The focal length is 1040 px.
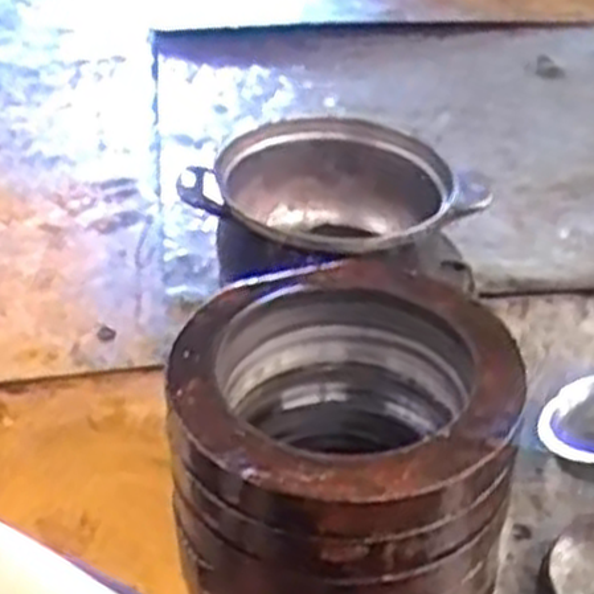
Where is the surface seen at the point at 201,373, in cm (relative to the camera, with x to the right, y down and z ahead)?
(-5.9, 4.8, 64.6)

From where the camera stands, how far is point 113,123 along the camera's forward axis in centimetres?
170.7

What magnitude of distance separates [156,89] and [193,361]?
1342 millimetres

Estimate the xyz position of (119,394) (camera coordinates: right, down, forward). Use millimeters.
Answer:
(-206, 114, 1202)

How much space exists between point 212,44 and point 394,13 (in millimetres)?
436

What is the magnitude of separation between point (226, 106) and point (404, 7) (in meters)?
0.67

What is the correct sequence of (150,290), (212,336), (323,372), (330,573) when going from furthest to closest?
(150,290)
(323,372)
(212,336)
(330,573)

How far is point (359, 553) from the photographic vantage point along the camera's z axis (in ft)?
1.91

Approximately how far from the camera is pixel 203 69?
1.94 metres

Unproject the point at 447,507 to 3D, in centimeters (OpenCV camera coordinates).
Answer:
(8.6, 11.9, 58.9)

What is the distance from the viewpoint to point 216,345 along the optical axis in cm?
65.8

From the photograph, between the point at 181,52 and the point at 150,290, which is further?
the point at 181,52

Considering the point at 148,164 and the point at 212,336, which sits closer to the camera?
the point at 212,336

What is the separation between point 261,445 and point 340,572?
8.5 centimetres

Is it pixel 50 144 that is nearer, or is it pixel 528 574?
pixel 528 574

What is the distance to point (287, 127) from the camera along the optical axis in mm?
1075

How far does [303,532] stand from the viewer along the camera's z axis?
1.890 feet

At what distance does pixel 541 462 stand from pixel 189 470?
1.729 feet

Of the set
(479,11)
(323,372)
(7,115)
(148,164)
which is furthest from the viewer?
(479,11)

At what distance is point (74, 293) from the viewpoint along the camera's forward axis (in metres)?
1.38

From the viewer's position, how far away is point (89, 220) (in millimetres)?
1514

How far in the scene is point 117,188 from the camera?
5.152 ft

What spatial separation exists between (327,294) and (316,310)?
0.63 inches
